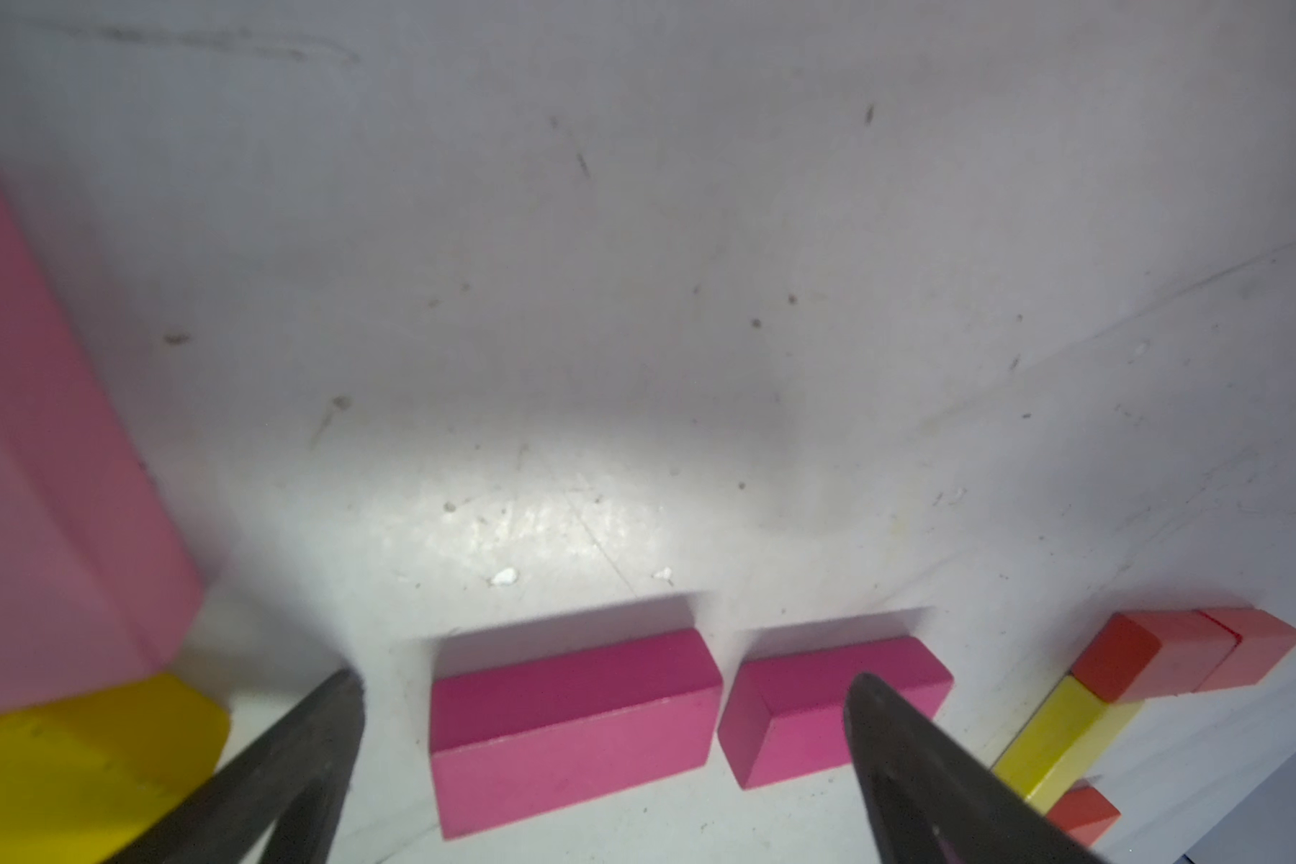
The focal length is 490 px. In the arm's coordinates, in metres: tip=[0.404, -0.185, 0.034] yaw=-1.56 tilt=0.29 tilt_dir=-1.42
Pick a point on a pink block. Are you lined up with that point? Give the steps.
Pink block: at (42, 448)
Going straight down, the gripper lands at: (602, 674)
Gap right in the image ~ -0.063 m
Gap up in the image ~ 0.062 m
Image right, in the arm's axes = (cos(yaw), sin(yaw)) = (cos(-1.56), sin(-1.56)) = (0.011, -1.000)
Image up, in the arm's axes = (-sin(yaw), cos(yaw)) = (1.000, 0.011)
Move = gap right * image right + gap up * image up = -0.063 * (0.011, -1.000) + 0.062 * (1.000, 0.011) = (0.061, 0.064) m
Goal = tip + move = (0.404, -0.185) + (0.061, 0.064) = (0.465, -0.121) m
Length of the move = sqrt(0.061**2 + 0.064**2) = 0.088 m
Lined up (within 0.02 m)? 0.088 >= 0.02, so no
